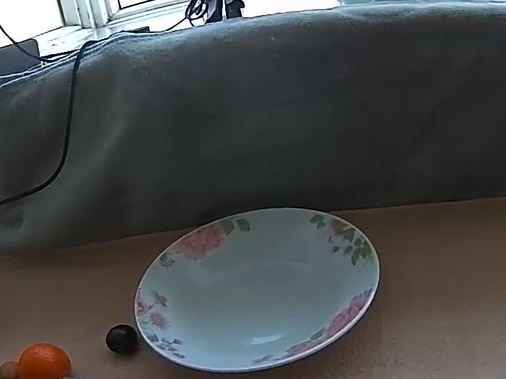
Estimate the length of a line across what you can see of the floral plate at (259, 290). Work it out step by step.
Actual size ≈ 17.7 cm
Edges: (137, 320), (377, 260)
Apparent size = √((377 − 137)² + (320 − 260)²) = 247 px
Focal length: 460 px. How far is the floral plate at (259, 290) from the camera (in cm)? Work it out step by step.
Depth = focal length × actual size / apparent size = 460 × 17.7 / 247 = 33.0 cm
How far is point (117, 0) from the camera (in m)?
1.025
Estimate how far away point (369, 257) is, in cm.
33.0
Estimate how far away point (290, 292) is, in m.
0.349
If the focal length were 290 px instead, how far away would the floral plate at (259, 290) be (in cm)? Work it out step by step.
Depth = focal length × actual size / apparent size = 290 × 17.7 / 247 = 20.8 cm
